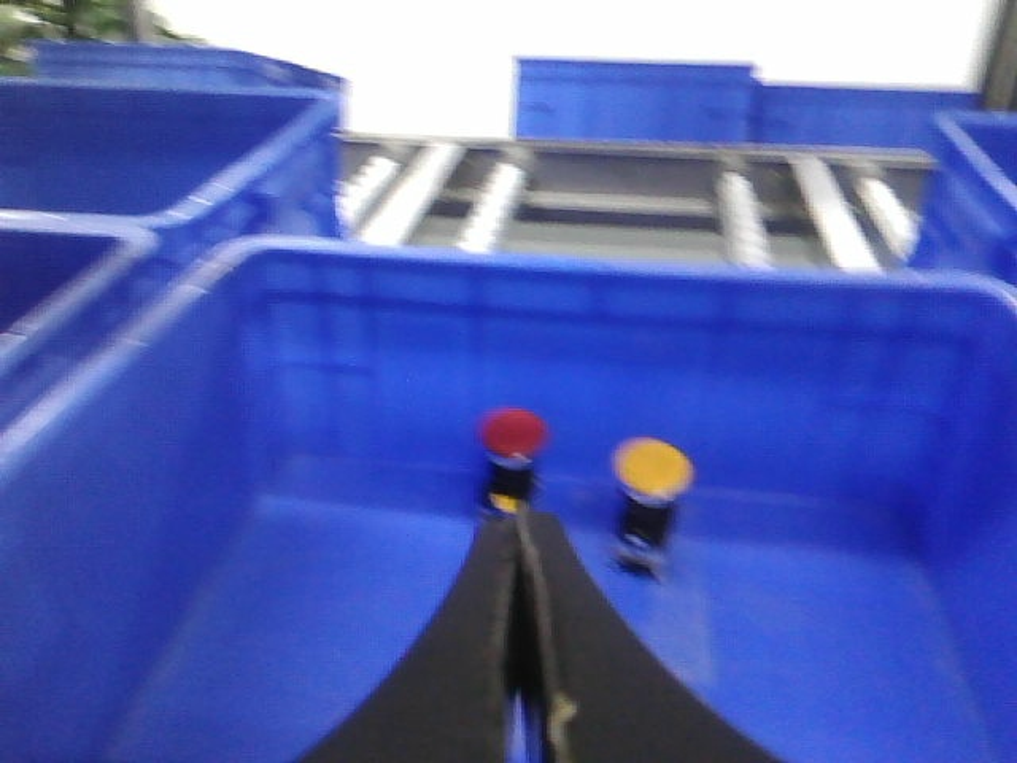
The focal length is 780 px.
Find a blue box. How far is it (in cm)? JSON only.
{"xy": [566, 99], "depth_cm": 109.9}
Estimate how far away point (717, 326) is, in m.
0.415
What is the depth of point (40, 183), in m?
0.794
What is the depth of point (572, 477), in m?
0.485
